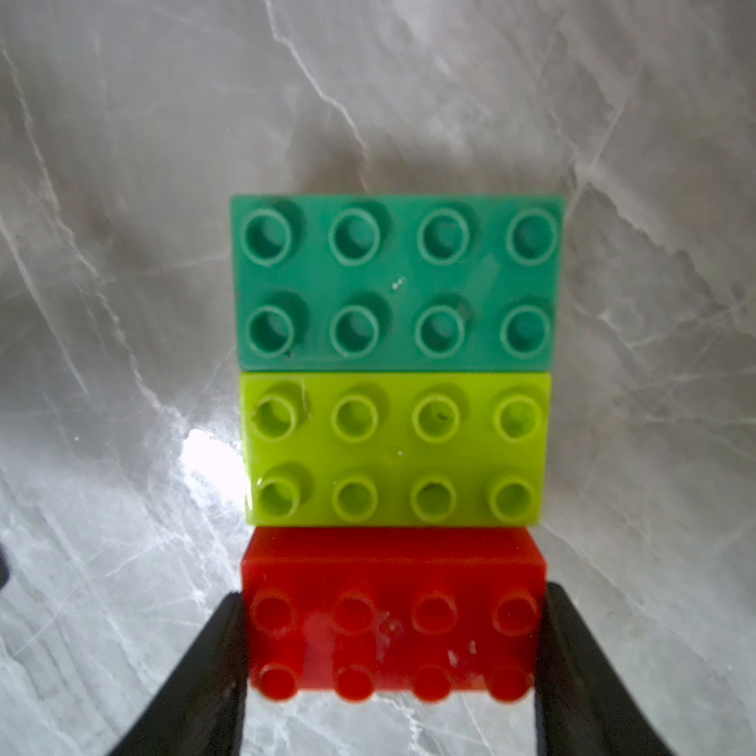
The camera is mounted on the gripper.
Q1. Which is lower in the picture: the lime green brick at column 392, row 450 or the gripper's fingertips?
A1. the gripper's fingertips

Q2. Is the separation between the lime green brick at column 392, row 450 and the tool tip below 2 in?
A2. yes

